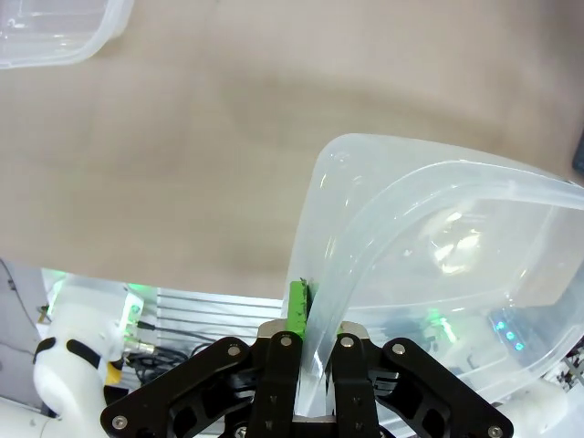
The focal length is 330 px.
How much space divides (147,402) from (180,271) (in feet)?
1.08

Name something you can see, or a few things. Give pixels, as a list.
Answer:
- thin tub wall (437, 182)

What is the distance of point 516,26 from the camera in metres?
0.30

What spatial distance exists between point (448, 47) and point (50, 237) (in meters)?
0.52

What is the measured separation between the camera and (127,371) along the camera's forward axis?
2.122 ft

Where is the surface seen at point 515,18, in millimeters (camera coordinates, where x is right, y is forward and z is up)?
(284, 292, 261)

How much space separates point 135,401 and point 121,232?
1.039 feet

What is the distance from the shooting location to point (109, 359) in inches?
17.67

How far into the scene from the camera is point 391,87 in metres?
0.32

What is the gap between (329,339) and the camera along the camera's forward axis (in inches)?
4.37

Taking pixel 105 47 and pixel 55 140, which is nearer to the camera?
pixel 105 47

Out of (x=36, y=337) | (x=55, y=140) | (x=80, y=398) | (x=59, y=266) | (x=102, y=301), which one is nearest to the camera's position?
(x=55, y=140)

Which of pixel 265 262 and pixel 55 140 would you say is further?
pixel 265 262

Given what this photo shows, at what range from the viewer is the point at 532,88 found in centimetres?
34.3

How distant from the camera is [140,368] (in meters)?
0.63

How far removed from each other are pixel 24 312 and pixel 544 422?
2.23 meters

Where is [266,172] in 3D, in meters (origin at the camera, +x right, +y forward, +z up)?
(-0.027, 0.348, 0.054)

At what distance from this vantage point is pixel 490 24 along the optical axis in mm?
295
